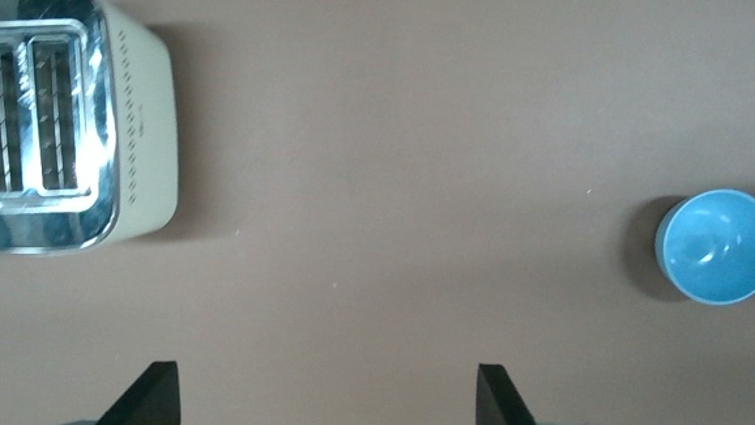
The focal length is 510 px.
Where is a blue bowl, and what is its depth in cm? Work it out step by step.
Pixel: (713, 243)
Endpoints: (714, 191), (714, 304)
Size in pixels = 304 - 191 = 113 px
True size ≈ 13.2 cm
Depth = focal length * true size / size in pixels = 510 * 13.2 / 113 = 59.6 cm
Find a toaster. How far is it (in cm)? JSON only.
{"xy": [60, 98], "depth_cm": 48.7}
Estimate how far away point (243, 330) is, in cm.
64.0
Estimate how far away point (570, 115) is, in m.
0.625
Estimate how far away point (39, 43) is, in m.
0.465
